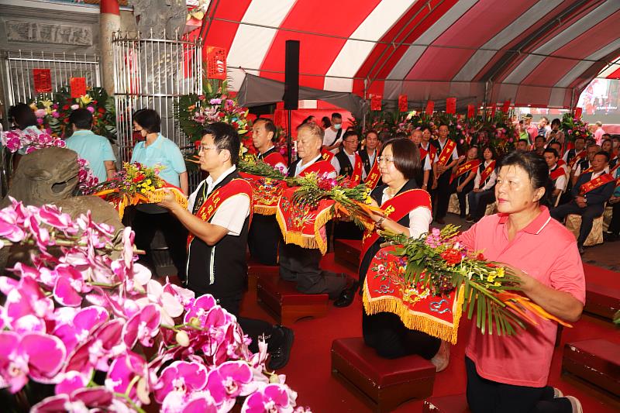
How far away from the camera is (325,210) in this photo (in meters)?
3.19

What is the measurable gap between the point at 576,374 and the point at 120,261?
9.64ft

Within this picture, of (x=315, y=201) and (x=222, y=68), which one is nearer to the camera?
(x=315, y=201)

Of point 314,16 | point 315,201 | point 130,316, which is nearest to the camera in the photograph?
point 130,316

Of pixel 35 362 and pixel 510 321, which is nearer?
pixel 35 362

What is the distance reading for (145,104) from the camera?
14.8ft

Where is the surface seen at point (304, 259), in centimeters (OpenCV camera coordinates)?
(-4, 39, 362)

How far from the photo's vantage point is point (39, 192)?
1.32 metres

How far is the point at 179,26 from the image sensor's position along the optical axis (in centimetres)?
481

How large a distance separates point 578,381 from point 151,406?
283 cm

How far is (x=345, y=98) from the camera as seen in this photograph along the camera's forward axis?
30.1 ft

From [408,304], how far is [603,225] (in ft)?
18.8

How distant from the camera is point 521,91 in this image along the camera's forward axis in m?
13.0

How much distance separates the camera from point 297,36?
855 centimetres

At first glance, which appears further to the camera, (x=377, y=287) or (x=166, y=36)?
(x=166, y=36)

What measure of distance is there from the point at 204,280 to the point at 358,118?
729 cm

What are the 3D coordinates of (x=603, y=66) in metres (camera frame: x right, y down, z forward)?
(8.09, -3.87, 13.81)

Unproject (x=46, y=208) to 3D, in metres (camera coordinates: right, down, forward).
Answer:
(-0.40, 0.00, 0.75)

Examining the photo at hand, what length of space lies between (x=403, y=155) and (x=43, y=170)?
1.78 metres

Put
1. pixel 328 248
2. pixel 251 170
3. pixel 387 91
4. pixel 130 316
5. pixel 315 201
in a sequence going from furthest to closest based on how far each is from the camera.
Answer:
1. pixel 387 91
2. pixel 328 248
3. pixel 251 170
4. pixel 315 201
5. pixel 130 316

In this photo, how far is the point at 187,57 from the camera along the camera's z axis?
181 inches

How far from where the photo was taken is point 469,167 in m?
7.62

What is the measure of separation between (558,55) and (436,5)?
19.1 ft
